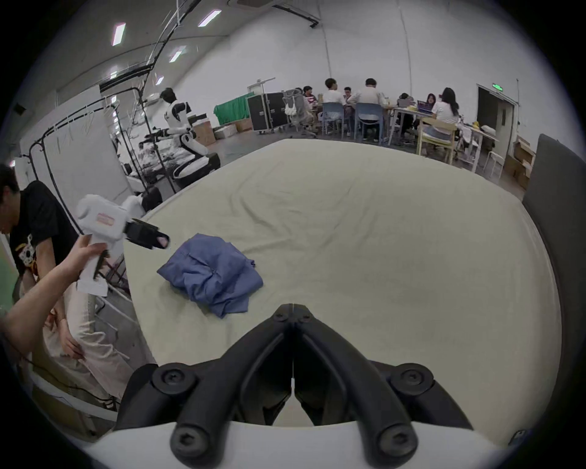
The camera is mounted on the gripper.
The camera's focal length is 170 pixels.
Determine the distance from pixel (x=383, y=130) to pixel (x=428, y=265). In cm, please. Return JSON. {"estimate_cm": 305.7}
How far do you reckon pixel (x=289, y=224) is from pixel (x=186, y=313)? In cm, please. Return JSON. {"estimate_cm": 35.4}
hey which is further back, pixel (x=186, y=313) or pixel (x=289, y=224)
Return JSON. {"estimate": "pixel (x=289, y=224)"}
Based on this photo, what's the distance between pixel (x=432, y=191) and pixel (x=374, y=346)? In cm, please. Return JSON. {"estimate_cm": 64.2}
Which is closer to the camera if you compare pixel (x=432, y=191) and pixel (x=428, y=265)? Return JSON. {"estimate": "pixel (x=428, y=265)"}
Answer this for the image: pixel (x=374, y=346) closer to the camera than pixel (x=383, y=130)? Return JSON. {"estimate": true}
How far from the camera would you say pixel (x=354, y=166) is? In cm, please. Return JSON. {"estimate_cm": 75.9}
